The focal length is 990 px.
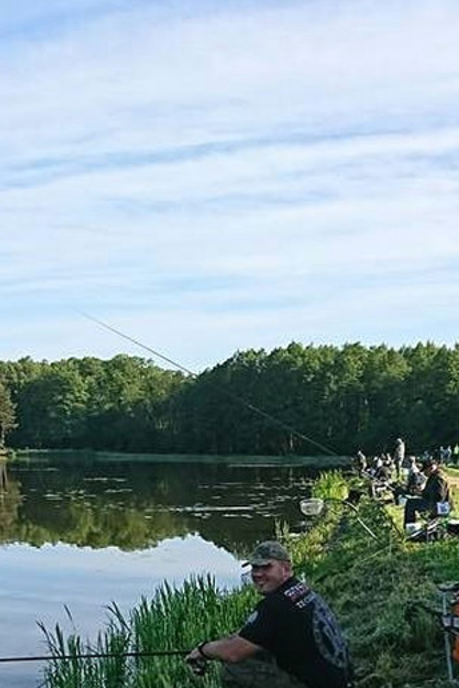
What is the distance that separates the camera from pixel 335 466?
57248 mm

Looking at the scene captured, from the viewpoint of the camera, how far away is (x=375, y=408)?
73.2 metres

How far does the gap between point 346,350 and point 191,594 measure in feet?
228

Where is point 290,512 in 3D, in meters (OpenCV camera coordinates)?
(1.74, 4.84, 28.07)

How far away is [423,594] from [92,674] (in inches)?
113

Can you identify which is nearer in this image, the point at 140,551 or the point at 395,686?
the point at 395,686

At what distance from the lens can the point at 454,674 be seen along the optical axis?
5.88 metres

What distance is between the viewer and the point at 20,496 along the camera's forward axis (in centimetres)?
3786

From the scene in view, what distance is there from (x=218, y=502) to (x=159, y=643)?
24.4 metres

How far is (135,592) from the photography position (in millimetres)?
15574

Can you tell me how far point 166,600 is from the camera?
1020cm

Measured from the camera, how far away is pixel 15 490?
42.3 meters

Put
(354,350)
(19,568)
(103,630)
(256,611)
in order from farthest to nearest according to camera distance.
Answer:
(354,350) > (19,568) > (103,630) > (256,611)

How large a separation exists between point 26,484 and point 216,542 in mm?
25694

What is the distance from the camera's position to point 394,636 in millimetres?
6786

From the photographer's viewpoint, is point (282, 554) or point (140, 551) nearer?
point (282, 554)

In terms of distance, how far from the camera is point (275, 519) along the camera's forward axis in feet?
85.1

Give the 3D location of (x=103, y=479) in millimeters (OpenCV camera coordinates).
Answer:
(-6421, 6902, 49798)

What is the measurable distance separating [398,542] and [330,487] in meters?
17.5

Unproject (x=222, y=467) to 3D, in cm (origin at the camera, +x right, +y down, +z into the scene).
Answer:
(-46, 779, 6181)

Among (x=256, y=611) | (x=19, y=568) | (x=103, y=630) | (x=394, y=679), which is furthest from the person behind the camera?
(x=19, y=568)

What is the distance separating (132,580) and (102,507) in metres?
15.3
